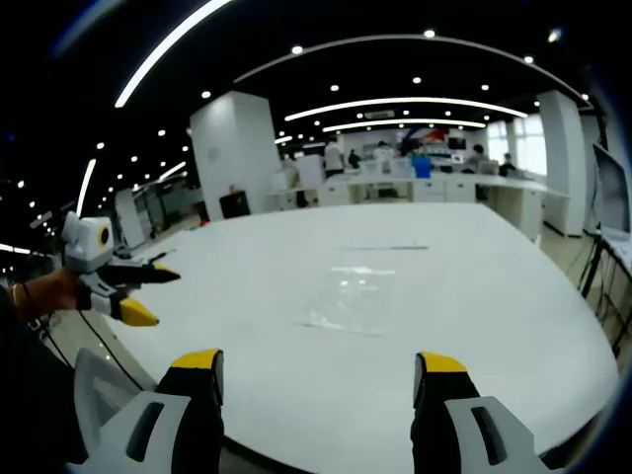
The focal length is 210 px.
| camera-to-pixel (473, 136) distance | 151.5 inches |
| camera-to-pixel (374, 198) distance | 159.7 inches |
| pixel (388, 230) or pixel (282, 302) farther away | pixel (388, 230) |
